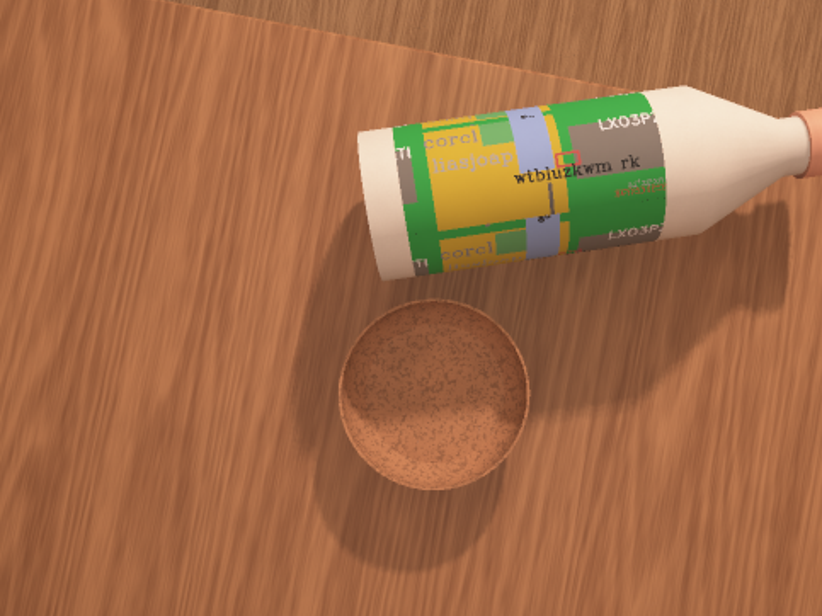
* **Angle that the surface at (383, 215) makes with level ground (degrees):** 19 deg
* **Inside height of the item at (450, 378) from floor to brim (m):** 0.019 m
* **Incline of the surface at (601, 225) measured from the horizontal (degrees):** 53 deg
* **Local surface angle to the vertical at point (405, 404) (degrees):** 90 deg
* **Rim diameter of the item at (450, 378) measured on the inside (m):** 0.084 m
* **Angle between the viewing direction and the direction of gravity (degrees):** 6 deg
